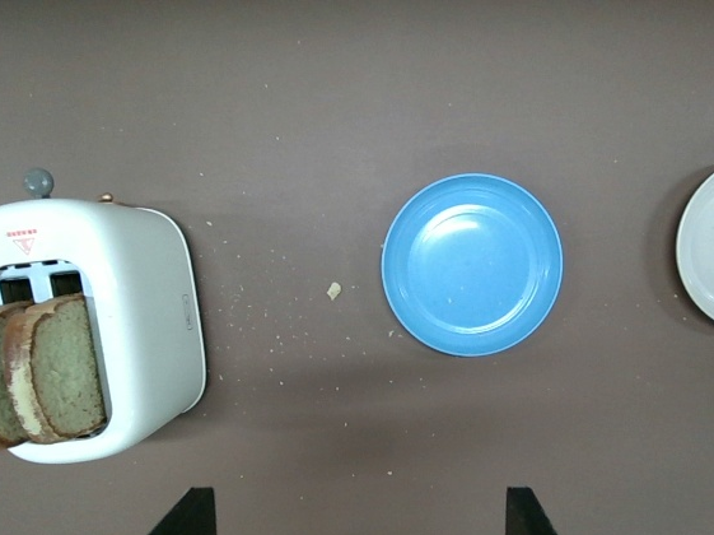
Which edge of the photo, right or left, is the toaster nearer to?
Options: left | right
left
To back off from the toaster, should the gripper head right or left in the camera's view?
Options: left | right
right
